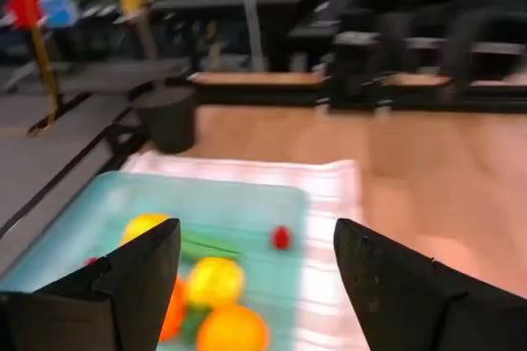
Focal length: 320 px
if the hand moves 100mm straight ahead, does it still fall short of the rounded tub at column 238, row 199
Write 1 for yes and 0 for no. 1
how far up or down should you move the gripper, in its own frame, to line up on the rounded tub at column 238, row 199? down: 116mm
